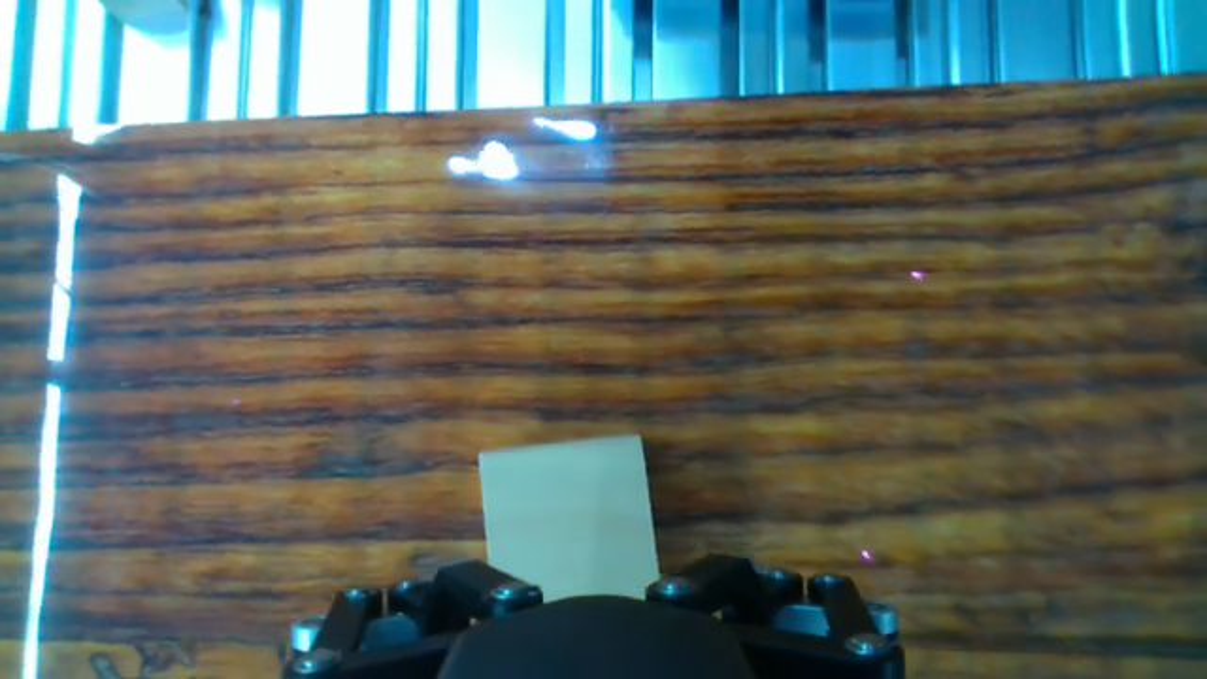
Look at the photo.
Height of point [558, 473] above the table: 5.6 centimetres
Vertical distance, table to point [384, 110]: 0.0 centimetres
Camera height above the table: 36.9 centimetres
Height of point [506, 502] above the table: 5.6 centimetres
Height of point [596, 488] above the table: 5.6 centimetres
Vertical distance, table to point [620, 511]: 5.6 centimetres
